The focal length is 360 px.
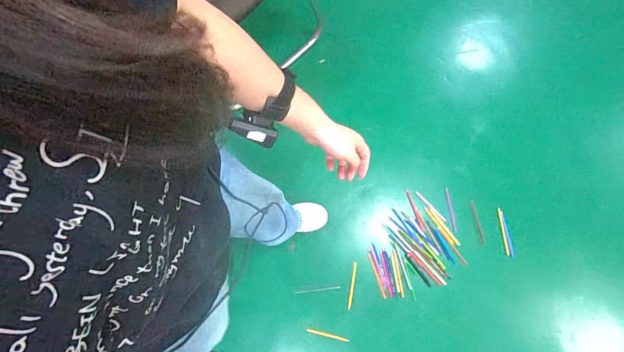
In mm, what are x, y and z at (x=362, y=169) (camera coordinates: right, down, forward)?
(90, -12, 644)

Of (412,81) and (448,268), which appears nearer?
(448,268)

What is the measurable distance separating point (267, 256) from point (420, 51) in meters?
1.147

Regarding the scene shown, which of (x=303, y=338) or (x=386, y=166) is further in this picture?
(x=386, y=166)

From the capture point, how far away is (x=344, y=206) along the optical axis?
1432 mm

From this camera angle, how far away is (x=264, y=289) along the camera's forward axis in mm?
1297

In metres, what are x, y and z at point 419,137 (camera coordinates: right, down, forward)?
(0.480, -0.169, 1.612)

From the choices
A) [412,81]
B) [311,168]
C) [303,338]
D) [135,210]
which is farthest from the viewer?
[412,81]

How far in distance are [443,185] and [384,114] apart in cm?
40.5

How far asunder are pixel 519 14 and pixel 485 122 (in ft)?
1.721

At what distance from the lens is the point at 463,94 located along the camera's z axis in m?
1.646

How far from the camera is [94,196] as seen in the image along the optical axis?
0.664 feet

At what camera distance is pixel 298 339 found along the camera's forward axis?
129.9 cm

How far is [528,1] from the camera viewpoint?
165.3 cm

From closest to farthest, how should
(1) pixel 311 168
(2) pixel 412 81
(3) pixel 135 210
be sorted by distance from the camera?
(3) pixel 135 210 < (1) pixel 311 168 < (2) pixel 412 81

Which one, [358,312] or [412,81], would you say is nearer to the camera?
[358,312]

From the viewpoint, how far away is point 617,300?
4.981ft

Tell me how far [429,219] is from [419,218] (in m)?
0.036

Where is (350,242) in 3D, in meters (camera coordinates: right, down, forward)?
(0.153, 0.264, 1.424)

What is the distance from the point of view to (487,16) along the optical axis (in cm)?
168.3

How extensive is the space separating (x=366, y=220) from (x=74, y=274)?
1.272m

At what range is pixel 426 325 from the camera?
4.442ft

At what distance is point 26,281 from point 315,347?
1280 millimetres
